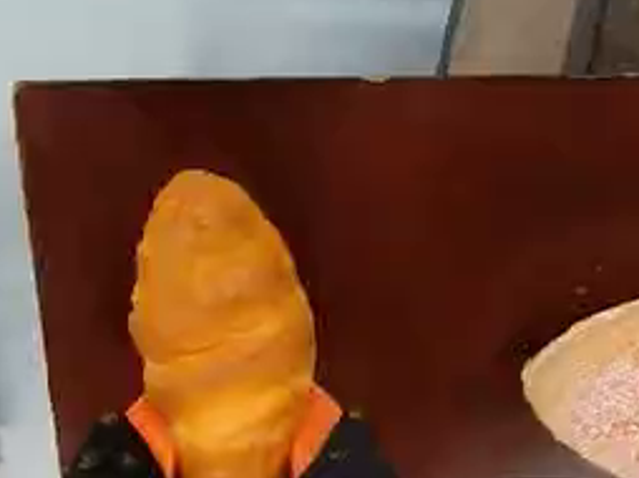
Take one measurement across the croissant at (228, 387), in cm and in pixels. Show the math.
Actual size ≈ 4.3 cm
Endpoints: (144, 387), (310, 387)
Apparent size = 310 - 144 = 166 px
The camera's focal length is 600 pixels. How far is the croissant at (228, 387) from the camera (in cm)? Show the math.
Distance from the camera = focal length * actual size / apparent size = 600 * 4.3 / 166 = 15.5 cm
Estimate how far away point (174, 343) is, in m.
0.15
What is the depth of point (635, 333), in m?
0.17
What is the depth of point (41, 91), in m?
0.16
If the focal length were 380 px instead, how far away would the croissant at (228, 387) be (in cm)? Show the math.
Distance from the camera = focal length * actual size / apparent size = 380 * 4.3 / 166 = 9.8 cm
